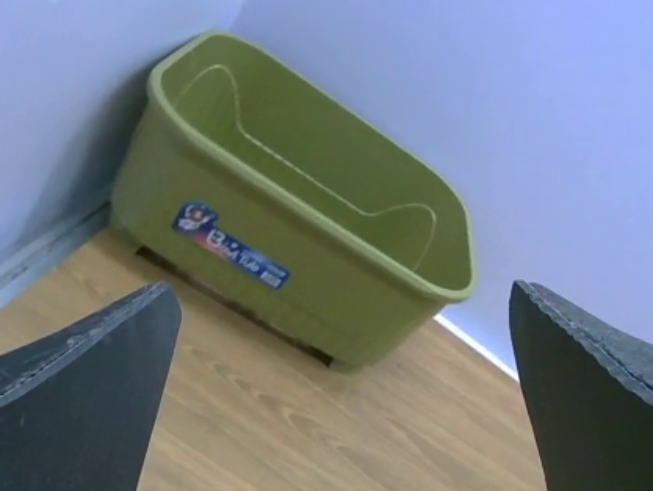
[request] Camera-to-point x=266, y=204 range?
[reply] 54.1 cm.
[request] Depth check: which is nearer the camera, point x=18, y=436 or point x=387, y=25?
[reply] Point x=18, y=436.
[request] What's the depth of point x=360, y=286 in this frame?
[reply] 58.0 cm.
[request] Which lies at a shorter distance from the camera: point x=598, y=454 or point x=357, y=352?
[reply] Point x=598, y=454.
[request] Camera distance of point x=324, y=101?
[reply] 76.3 cm.
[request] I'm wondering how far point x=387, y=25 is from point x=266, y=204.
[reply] 31.8 cm.
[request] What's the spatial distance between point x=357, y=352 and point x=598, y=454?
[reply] 55.5 cm.
